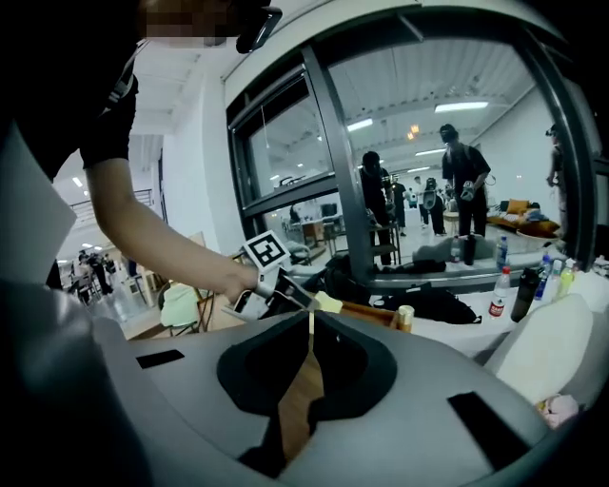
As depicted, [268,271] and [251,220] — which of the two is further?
[251,220]

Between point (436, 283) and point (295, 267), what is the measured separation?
1200mm

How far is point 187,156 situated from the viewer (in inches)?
40.88

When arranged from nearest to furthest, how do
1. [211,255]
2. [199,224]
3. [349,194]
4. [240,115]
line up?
1. [211,255]
2. [349,194]
3. [240,115]
4. [199,224]

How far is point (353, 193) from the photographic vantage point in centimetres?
65.5

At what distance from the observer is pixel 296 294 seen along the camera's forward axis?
25.6 cm

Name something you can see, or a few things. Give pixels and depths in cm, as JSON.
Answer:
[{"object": "cloth", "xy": [330, 302], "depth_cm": 28.7}]

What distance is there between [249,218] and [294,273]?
638 millimetres

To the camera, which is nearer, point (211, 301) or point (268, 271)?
point (268, 271)

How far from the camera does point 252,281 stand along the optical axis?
22.4 centimetres

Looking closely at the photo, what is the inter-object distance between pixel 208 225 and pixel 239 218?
257 millimetres

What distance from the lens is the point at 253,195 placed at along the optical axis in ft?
3.952

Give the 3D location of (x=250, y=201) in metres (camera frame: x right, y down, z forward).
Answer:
(-0.533, -0.367, 1.183)

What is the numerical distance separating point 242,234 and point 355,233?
0.928 meters

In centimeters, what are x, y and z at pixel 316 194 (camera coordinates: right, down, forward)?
(2.9, -27.9, 80.4)

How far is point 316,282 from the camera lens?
81.0cm

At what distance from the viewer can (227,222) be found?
1051 mm

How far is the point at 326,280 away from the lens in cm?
78.3
